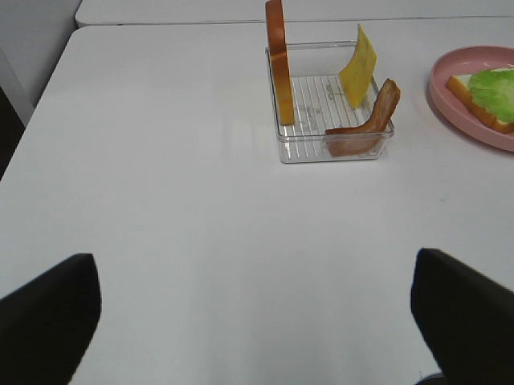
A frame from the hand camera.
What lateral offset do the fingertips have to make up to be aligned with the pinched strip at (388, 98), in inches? 6.3 inches to the right, roughly.
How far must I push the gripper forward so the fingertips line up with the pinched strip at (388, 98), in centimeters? Roughly 35.8 centimeters ahead of the tips.
